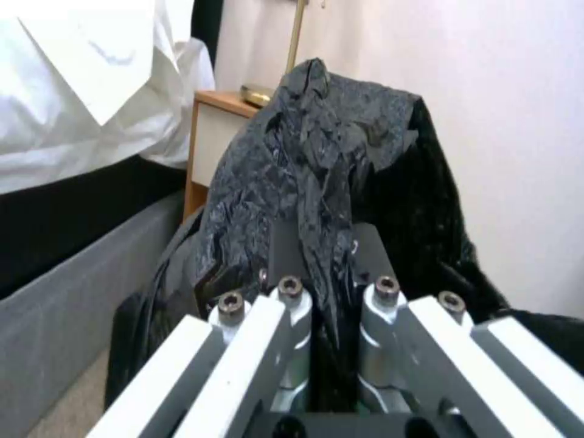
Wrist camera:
Given the crinkly black bag liner seen at (316, 159) and the spot at pixel (84, 182), return the one farther from the camera.
A) the spot at pixel (84, 182)
B) the crinkly black bag liner seen at (316, 159)
-> A)
What's the distance from my viewpoint to the spot at pixel (67, 84)?
A) 0.62 meters
B) 0.39 meters
-> B)
Tell me which of the spot at pixel (131, 264) and the spot at pixel (364, 188) is more distant from the lens.
A) the spot at pixel (364, 188)
B) the spot at pixel (131, 264)
-> B)
camera to the spot at pixel (76, 57) longer than camera to the spot at pixel (310, 284)?
A) Yes
B) No
-> A)
What distance separates the spot at pixel (67, 84) from the crinkly black bag liner seen at (316, 159)?
A) 0.28 meters
B) 0.42 meters
C) 0.19 meters
D) 0.13 meters
-> B)
depth of the spot at pixel (340, 124)
A) 0.64 meters
B) 0.30 meters
C) 0.14 meters
-> C)
distance the spot at pixel (131, 264) and the spot at pixel (310, 284)
A) 0.99 meters
B) 0.68 meters
-> B)
